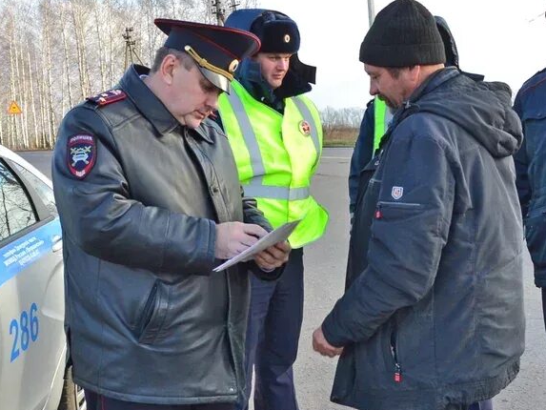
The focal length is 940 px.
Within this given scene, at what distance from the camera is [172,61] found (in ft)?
8.61

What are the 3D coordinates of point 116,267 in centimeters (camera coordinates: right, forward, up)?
(-42, 251, -17)

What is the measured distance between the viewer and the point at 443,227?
254cm

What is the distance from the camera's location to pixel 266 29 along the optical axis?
12.3ft

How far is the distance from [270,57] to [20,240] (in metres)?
1.25

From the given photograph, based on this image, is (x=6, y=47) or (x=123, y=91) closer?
(x=123, y=91)

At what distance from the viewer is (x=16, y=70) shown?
192ft

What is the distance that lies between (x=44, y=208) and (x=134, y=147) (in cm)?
189

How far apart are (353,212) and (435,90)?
613 millimetres

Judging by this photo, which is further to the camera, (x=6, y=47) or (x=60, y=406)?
(x=6, y=47)

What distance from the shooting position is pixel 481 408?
169 inches

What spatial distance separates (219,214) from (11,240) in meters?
1.39

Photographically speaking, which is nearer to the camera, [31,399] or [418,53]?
[418,53]

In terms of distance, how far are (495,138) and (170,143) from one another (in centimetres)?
91

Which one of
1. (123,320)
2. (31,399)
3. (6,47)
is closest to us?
(123,320)

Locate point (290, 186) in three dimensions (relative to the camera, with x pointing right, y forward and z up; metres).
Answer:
(0.07, 3.84, 0.07)

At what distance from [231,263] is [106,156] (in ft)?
1.41

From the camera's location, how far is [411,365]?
103 inches

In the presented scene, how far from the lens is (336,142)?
3543 cm

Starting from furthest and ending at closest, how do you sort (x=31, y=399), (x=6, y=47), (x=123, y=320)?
(x=6, y=47)
(x=31, y=399)
(x=123, y=320)

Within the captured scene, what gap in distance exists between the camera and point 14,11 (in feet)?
191

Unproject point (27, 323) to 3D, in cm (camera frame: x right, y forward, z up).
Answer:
(-95, 362, -46)

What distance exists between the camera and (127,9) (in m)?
53.6
